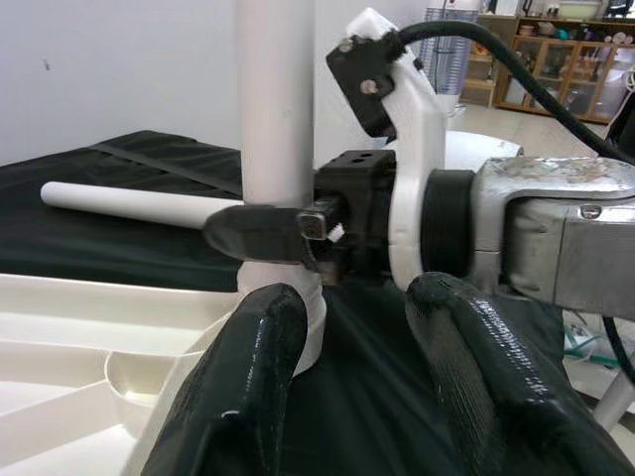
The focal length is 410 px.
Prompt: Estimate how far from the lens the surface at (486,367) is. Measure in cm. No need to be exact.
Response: 6 cm

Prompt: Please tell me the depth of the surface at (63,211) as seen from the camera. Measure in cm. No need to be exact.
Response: 35 cm

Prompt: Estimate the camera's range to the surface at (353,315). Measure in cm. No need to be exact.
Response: 26 cm

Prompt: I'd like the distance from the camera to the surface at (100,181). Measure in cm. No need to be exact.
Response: 41 cm

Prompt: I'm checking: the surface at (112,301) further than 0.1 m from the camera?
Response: yes

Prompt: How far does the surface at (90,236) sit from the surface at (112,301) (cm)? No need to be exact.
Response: 11 cm

